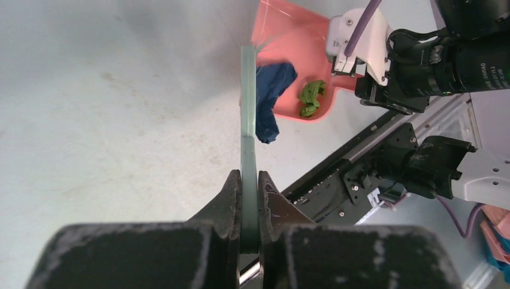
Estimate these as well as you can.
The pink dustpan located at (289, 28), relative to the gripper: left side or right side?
Right.
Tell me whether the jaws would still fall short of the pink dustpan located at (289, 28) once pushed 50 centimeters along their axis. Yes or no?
No.
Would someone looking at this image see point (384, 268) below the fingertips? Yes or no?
Yes.
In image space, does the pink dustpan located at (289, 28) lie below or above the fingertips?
Above.
